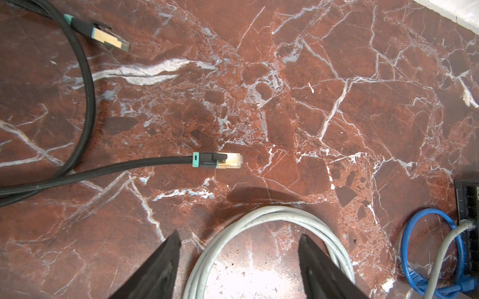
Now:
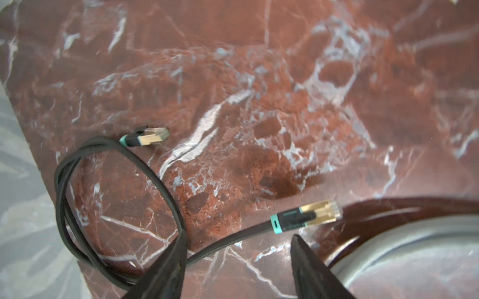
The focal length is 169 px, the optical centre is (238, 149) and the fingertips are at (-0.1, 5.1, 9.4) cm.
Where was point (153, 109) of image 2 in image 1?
[123, 22]
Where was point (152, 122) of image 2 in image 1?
[114, 30]
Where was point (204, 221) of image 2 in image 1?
[117, 146]
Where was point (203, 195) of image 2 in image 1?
[131, 120]
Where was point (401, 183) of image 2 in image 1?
[272, 167]
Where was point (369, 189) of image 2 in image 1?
[256, 165]
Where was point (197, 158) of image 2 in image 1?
[145, 86]
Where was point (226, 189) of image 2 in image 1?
[159, 126]
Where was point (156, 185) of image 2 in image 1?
[84, 83]
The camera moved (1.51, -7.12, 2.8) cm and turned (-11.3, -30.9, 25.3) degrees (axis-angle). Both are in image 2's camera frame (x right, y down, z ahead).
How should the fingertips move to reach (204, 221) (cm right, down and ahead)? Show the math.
Match in image 1: (117, 146)
Lens distortion: small
Corrected for the turn = (117, 146) rotated by (11.3, 30.9, -25.3) degrees = (223, 141)
Parallax in y = 141 - 221 = -80 px
Pixels from centre = 141 - 149 = -8 px
Depth = (focal length * move down - pixels from centre * move ahead) / parallax = (169 * (-7.12) - (-8) * 2.8) / (-80) = (-1203.28 - (-22.4)) / (-80) = -1180.88 / (-80) = 14.8 cm
Right of the camera ≈ -3.0 cm
Down from the camera ≈ 6.0 cm
Offset = (right, down, depth) - fingertips = (-3.0, 6.0, 14.8) - (-0.1, 5.1, 9.4) = (-2.9, 0.9, 5.4) cm
Between the fingers? no
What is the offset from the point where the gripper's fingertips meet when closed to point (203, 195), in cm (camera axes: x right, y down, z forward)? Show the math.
Match in image 1: (131, 120)
Lens distortion: small
Corrected for the turn = (131, 120) rotated by (11.3, 30.9, -25.3) degrees = (222, 117)
Parallax in y = 117 - 195 = -78 px
Pixels from centre = 117 - 149 = -32 px
Depth = (focal length * move down - pixels from centre * move ahead) / parallax = (169 * (-7.12) - (-32) * 2.8) / (-78) = (-1203.28 - (-89.6)) / (-78) = -1113.68 / (-78) = 14.3 cm
Right of the camera ≈ -3.0 cm
Down from the camera ≈ 3.7 cm
Offset = (right, down, depth) - fingertips = (-3.0, 3.7, 14.3) - (-0.1, 5.1, 9.4) = (-2.9, -1.4, 4.9) cm
Between the fingers? no
